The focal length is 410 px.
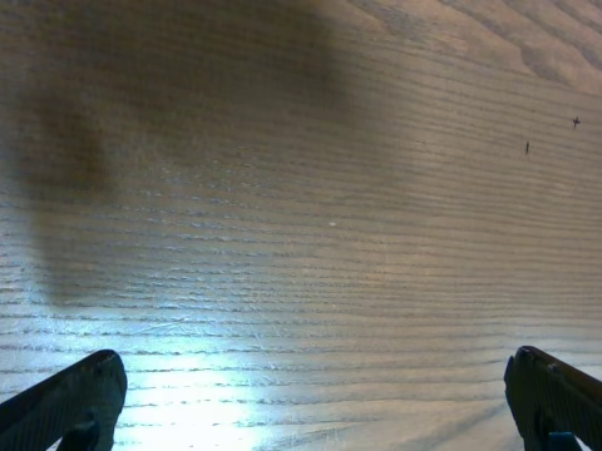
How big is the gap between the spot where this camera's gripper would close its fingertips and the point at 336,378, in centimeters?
10.1

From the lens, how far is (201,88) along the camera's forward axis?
0.490 feet

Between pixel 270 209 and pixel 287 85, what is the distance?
0.049m

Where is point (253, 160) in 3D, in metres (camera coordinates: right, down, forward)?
(-0.018, -0.025, 0.160)

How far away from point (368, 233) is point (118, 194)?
0.102 m

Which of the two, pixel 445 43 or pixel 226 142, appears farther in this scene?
pixel 445 43

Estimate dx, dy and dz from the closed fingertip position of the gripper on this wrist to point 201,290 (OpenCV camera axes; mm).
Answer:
(-41, -9, 65)

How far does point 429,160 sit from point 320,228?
0.204ft

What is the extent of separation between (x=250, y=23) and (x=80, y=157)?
0.077 m

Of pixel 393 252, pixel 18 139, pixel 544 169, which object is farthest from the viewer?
pixel 544 169

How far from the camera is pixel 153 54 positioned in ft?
0.467

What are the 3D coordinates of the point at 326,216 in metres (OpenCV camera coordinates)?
(0.011, -0.004, 0.174)

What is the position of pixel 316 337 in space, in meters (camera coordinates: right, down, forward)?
(0.007, 0.050, 0.181)

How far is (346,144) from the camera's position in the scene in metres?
0.172

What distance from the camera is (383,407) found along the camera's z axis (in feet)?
0.657

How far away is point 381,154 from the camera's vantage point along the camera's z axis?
0.587ft

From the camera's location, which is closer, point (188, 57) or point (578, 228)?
point (188, 57)

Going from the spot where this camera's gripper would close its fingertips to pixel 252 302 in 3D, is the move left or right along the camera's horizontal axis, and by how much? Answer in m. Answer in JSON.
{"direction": "left", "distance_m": 0.022}

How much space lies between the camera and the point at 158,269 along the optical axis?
15.4 cm

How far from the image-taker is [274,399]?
17.8 centimetres

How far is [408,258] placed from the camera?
19.2cm

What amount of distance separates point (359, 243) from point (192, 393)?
93mm

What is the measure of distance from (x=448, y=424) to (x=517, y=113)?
169mm

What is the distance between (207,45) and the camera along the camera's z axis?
14.8 cm

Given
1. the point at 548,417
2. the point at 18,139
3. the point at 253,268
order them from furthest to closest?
the point at 253,268 → the point at 18,139 → the point at 548,417

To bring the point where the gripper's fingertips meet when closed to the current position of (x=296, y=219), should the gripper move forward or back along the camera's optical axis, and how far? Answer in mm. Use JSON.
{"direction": "forward", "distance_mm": 74}

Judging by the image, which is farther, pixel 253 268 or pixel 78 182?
pixel 253 268
